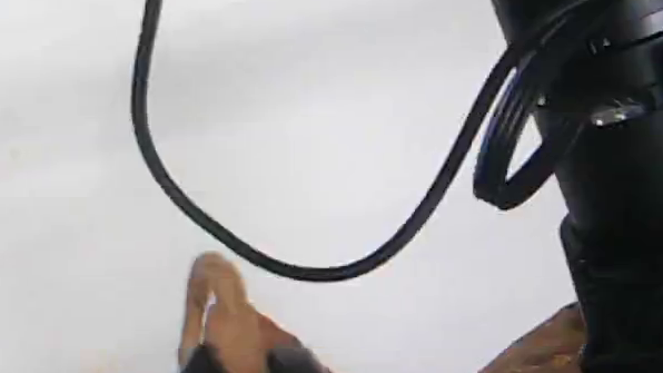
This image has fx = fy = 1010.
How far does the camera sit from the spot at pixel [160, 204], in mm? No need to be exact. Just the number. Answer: 694
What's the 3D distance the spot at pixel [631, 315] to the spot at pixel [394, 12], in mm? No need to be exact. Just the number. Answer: 538
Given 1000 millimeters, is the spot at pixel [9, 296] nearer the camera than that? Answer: yes
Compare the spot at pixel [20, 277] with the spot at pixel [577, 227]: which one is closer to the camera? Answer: spot at pixel [577, 227]
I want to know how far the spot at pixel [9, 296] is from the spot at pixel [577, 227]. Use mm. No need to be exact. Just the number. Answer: 430
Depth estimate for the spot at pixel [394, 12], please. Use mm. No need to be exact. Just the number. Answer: 820
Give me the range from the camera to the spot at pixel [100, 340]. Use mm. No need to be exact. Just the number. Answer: 627
